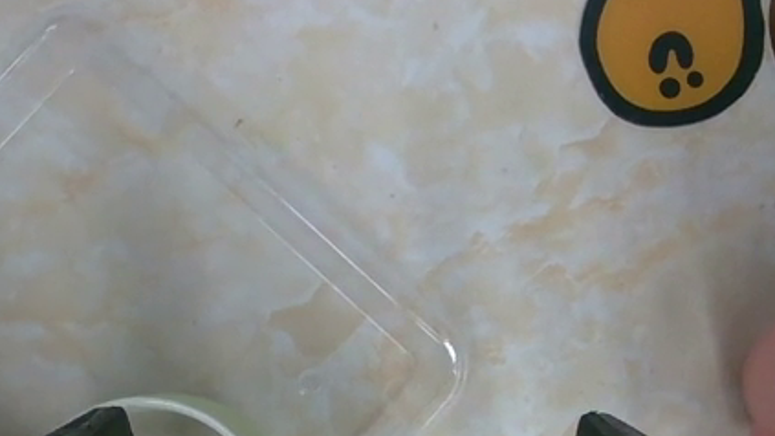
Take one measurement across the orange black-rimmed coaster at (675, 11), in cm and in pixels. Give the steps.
Actual size ≈ 8.4 cm
Edge pixels: (582, 46), (762, 15)
Size in the image = sqrt((762 - 582)^2 + (46 - 15)^2) = 183 px
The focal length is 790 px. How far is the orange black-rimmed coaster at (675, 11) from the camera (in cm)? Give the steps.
Depth = focal length * actual size / size in the image = 790 * 8.4 / 183 = 36.3 cm
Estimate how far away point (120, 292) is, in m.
0.350
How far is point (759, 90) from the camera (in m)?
0.355
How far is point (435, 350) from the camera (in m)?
0.347
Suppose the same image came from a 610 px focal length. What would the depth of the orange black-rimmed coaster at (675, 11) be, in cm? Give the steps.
Depth = focal length * actual size / size in the image = 610 * 8.4 / 183 = 28.0 cm
